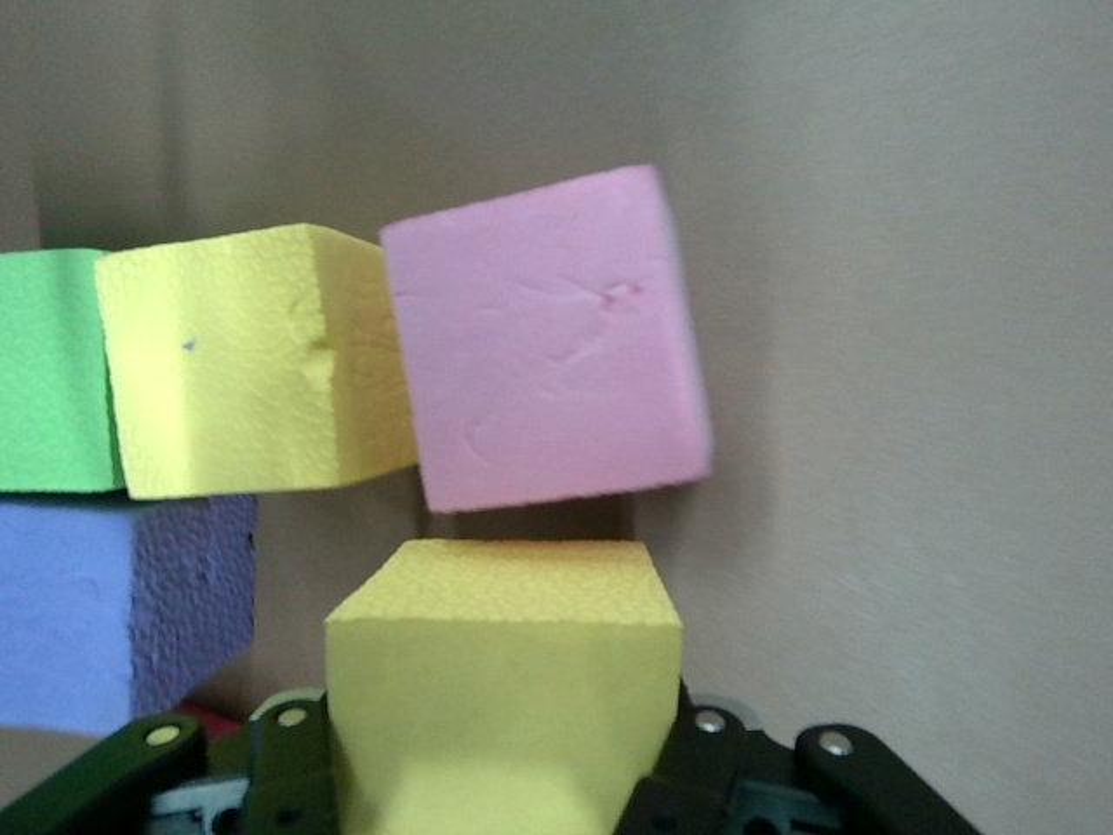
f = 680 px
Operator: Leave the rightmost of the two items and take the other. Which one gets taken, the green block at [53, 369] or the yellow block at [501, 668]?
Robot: The green block
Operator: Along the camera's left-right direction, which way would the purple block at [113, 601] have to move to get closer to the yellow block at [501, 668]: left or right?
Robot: Right
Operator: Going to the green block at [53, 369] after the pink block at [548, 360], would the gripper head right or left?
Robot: Left
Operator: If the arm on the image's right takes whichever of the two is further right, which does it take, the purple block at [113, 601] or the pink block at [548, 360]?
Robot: The pink block
